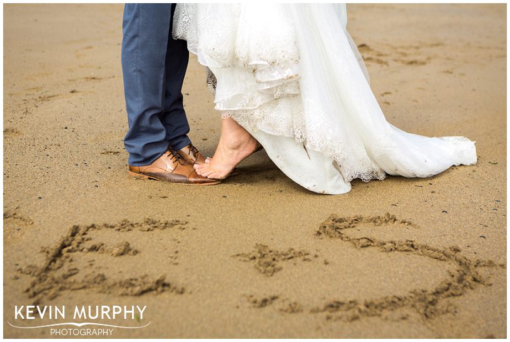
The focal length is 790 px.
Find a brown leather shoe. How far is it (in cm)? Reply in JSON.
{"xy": [171, 171], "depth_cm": 257.1}
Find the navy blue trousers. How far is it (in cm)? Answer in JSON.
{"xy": [153, 82], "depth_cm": 247.2}
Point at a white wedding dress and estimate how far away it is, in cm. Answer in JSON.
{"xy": [305, 94], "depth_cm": 241.2}
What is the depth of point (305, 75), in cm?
240.3
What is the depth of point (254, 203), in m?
2.45
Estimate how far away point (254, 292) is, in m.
2.03
